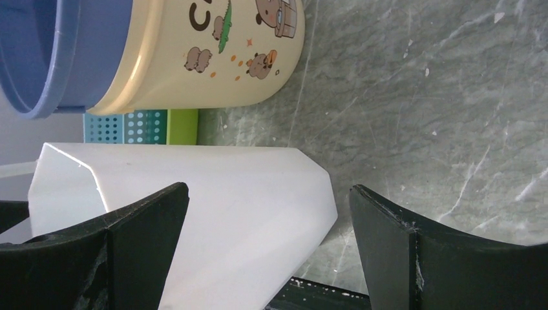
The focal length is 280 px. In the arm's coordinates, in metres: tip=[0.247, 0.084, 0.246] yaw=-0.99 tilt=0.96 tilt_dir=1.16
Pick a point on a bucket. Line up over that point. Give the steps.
Bucket: pixel (261, 213)
Going straight down, the gripper lands at: (396, 150)
Offset right in the image ≈ -0.071 m
Offset up in the image ≈ -0.048 m
Image right, in the arm's axes = (cos(yaw), sin(yaw)) = (cos(-0.99), sin(-0.99)) = (0.549, -0.836)
Image up, in the arm's axes = (-sin(yaw), cos(yaw)) = (0.836, 0.549)
Move = offset right × image right + offset up × image up = -0.071 × (0.549, -0.836) + (-0.048) × (0.836, 0.549) = (-0.079, 0.033) m
New position = tip + move = (0.247, 0.084) + (-0.079, 0.033) = (0.168, 0.117) m
Length of the move = √((-0.079)² + 0.033²) = 0.086 m
Lined up to begin with (within 0.02 m)? 0.086 ≥ 0.02, so no
